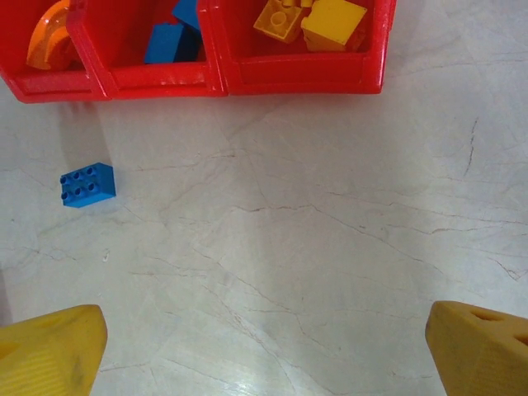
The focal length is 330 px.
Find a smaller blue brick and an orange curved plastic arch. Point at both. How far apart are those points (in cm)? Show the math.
Smaller blue brick: at (87, 186), depth ~ 30.5 cm
Orange curved plastic arch: at (52, 51), depth ~ 32.7 cm
Offset in the image plane ~ 14.6 cm
Depth offset = 32.7 - 30.5 = 2.2 cm
Distance = sqrt(offset in the image plane**2 + depth offset**2) = sqrt(14.6**2 + 2.2**2) = 14.8 cm
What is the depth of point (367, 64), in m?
0.222
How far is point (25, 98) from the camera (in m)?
0.334
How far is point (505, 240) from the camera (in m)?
0.221
